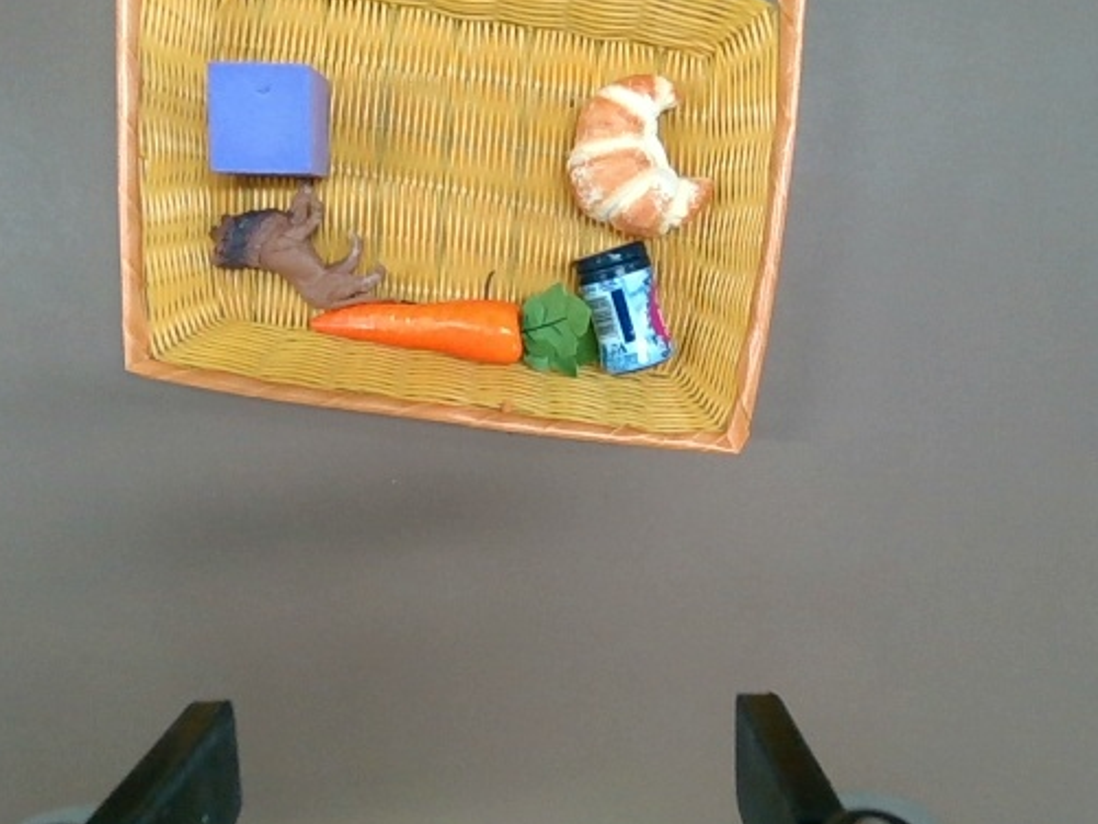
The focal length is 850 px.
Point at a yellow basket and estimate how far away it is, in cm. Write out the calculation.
Location: (461, 36)
Edges: (120, 127), (783, 214)
Apparent size = sqrt((783 - 120)^2 + (214 - 127)^2) = 669 px
Physical size: about 39.3 cm
Distance = focal length * physical size / apparent size = 850 * 39.3 / 669 = 49.9 cm
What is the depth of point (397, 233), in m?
0.567
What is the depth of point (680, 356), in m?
0.582
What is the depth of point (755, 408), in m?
0.590
